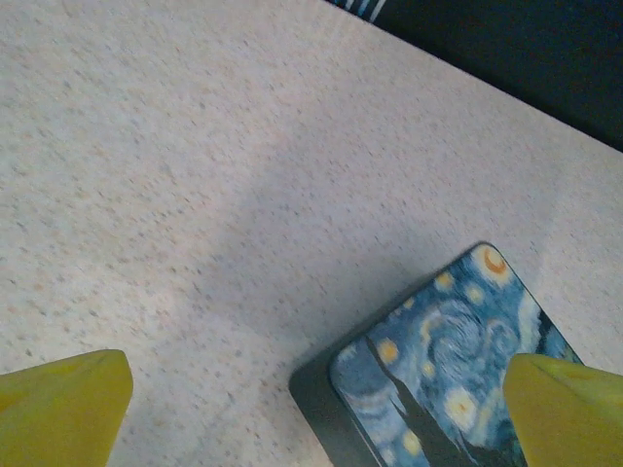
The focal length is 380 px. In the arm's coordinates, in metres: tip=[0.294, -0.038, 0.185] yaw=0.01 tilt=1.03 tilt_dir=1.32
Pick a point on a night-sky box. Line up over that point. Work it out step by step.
Night-sky box: at (448, 371)
Spot straight below the gripper: (206, 412)
Error right in the picture ≈ 0.126 m
Error up in the picture ≈ 0.023 m
Picture right, in the arm's axes = (cos(yaw), sin(yaw)) = (cos(0.01), sin(0.01)) = (1.000, 0.010)
Picture up, in the arm's axes = (-sin(yaw), cos(yaw)) = (-0.010, 1.000)
Move = error right * picture right + error up * picture up = 0.126 * (1.000, 0.010) + 0.023 * (-0.010, 1.000) = (0.126, 0.024) m
New position = tip + move = (0.294, -0.038) + (0.126, 0.024) = (0.420, -0.014) m
Distance to move = sqrt(0.126^2 + 0.024^2) = 0.128 m
Lined up already (within 0.02 m)? 0.128 >= 0.02, so no
